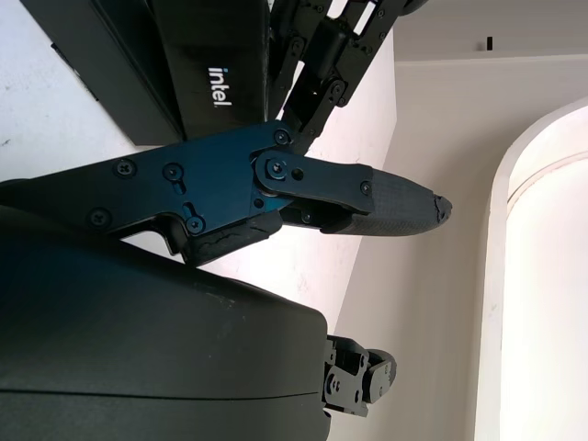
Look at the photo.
Checking: how far is the point at [451, 81] from my camera right now? I need it in cm. 112.4 cm
Distance of the point at [346, 248] from the lens? I need it in cm. 72.0 cm
Depth of the point at [500, 28] from the viewer? I need it in cm. 121.4 cm
Quick one: depth of the point at [440, 170]? I need it in cm. 95.9 cm
is the point at [481, 343] nearer to camera compared to the point at [383, 303] yep
What distance separates the point at [203, 214] from the camera? I need it in cm. 7.9 cm
